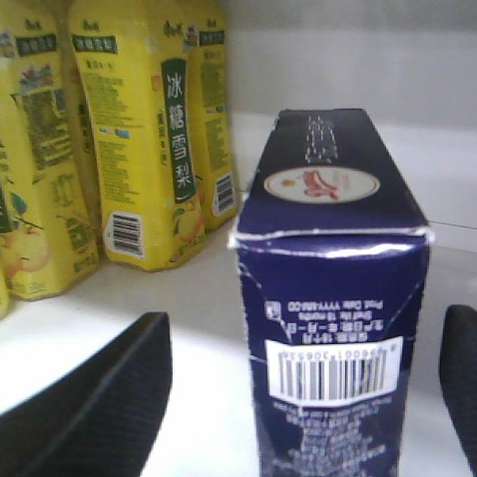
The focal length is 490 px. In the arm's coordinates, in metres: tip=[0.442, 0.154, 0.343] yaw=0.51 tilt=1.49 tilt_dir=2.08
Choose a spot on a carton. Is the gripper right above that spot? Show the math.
Carton: at (329, 327)
Where the gripper would land: (307, 345)
Offset right in the image ≈ 0.005 m
Offset up in the image ≈ -0.010 m (measured in the arm's xy plane; from this camera angle, the point appears above the landing spot)
Image right, in the arm's axes = (cos(yaw), sin(yaw)) = (cos(0.51), sin(0.51)) = (0.873, 0.488)
Image up, in the arm's axes = (-sin(yaw), cos(yaw)) = (-0.488, 0.873)
Move = offset right * image right + offset up * image up = 0.005 * (0.873, 0.488) + (-0.010) * (-0.488, 0.873) = (0.009, -0.006) m
New position = tip + move = (0.442, 0.154) + (0.009, -0.006) = (0.451, 0.148) m
Distance to move = sqrt(0.009^2 + (-0.006)^2) = 0.011 m
Lined up (within 0.02 m)? 0.011 < 0.02, so yes
